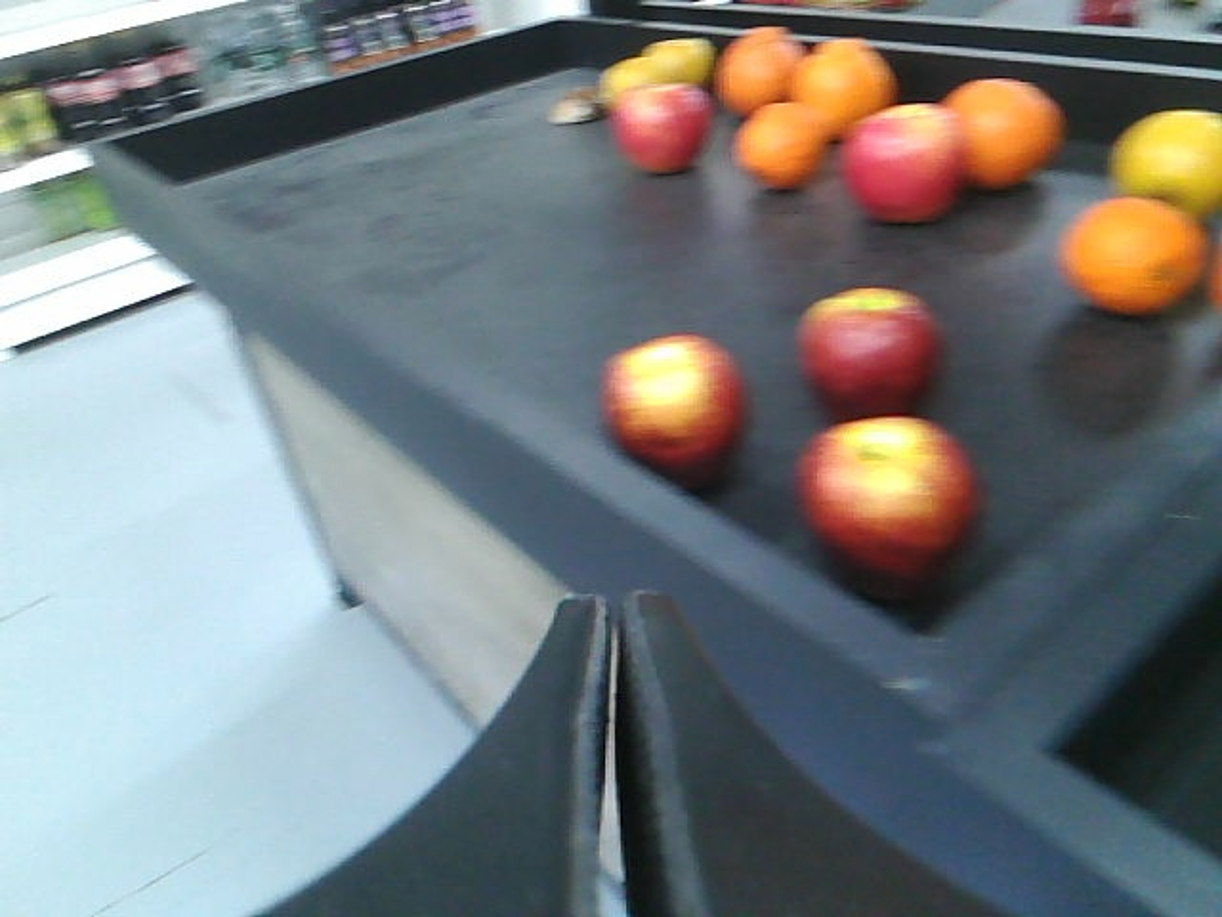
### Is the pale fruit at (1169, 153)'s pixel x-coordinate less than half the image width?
No

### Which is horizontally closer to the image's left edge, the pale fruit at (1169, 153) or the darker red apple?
The darker red apple

